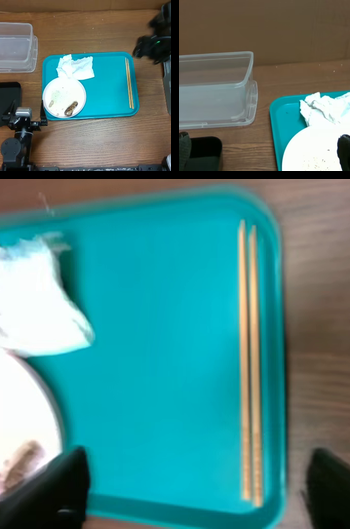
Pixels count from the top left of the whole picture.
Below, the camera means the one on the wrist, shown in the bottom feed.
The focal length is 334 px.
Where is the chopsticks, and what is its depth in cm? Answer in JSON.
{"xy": [251, 355], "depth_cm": 27.8}
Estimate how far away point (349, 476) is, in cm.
7.4
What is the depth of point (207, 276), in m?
0.275
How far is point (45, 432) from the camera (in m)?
0.349
